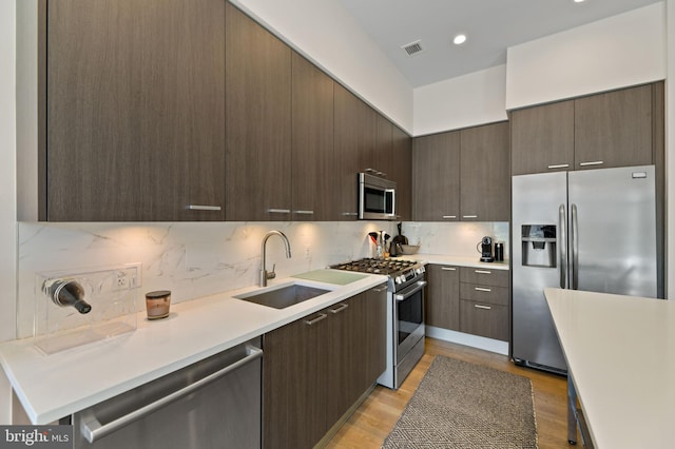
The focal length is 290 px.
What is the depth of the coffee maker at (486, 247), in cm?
331.6
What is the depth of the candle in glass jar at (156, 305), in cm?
133.4
